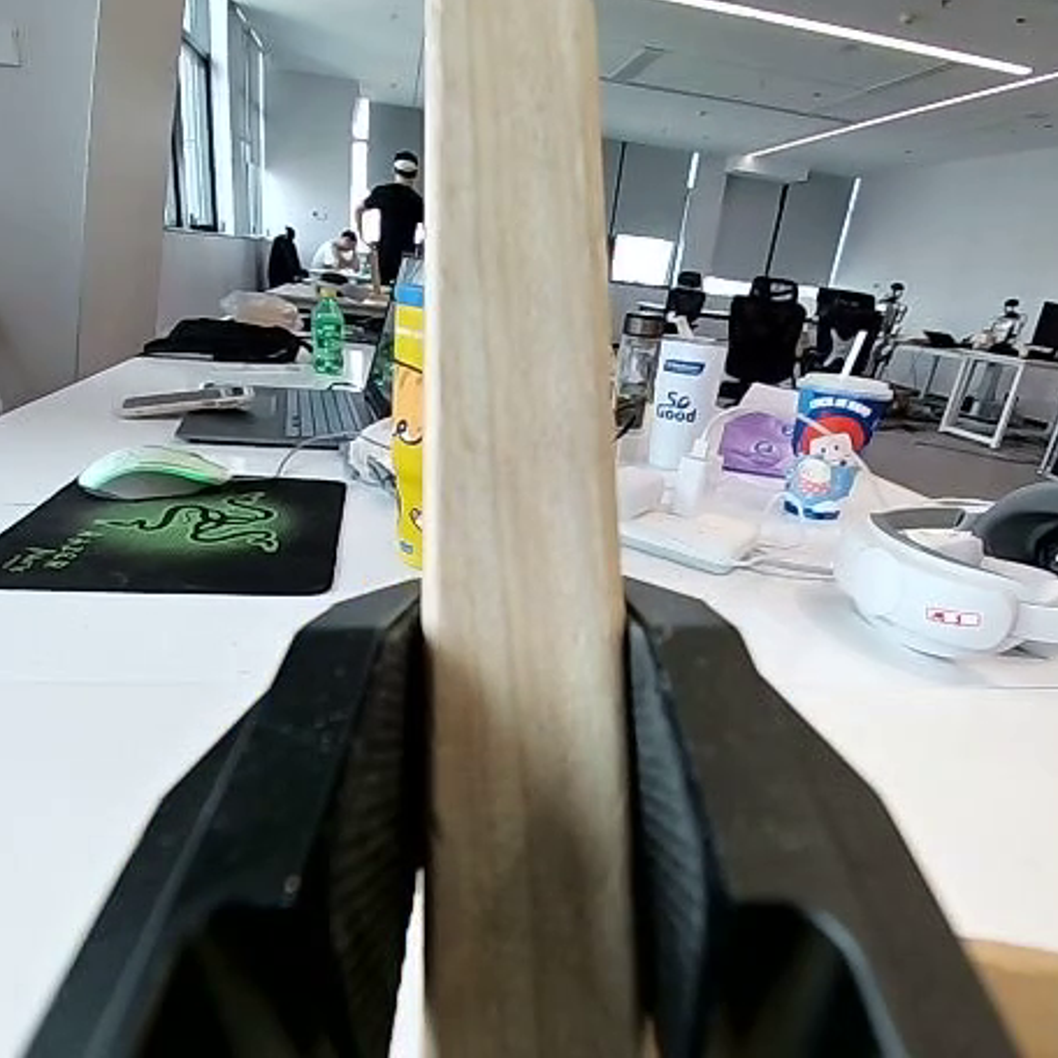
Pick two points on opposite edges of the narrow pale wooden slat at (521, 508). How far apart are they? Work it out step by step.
Actual size ≈ 2.2 cm
Edges: (428, 512), (614, 506)
Size in the image = √((614 − 428)² + (512 − 506)²) = 186 px
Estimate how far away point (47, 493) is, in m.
0.622
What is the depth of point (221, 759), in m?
0.062
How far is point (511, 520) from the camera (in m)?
0.083
